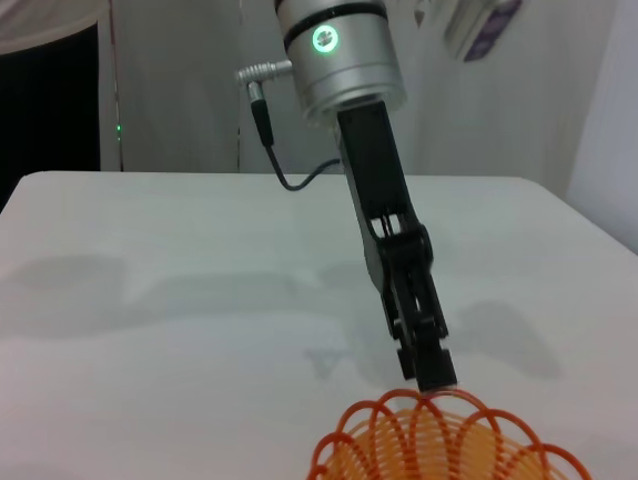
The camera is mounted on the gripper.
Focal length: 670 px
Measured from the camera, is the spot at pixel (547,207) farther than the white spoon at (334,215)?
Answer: can't see any white spoon
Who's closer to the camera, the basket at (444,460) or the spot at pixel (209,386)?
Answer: the basket at (444,460)
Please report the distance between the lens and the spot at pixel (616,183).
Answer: 74.3 cm
